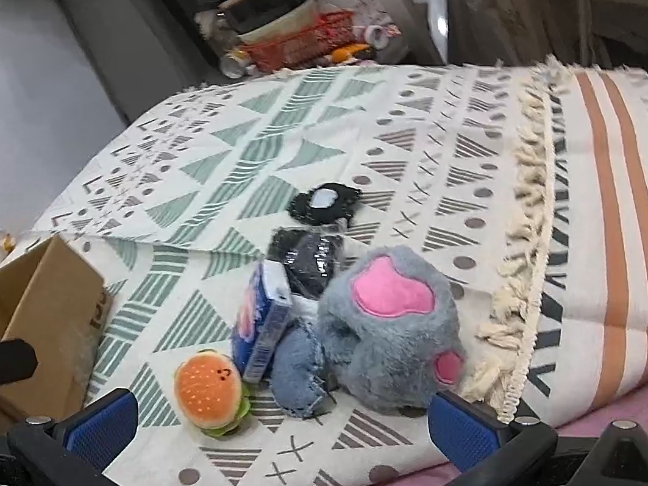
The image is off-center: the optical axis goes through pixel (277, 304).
Q1. Tell me the coordinates of the blue packet in the camera's frame of reference, where the axes are x right, y down, z forward, in millimeters.
A1. -9, 12, 278

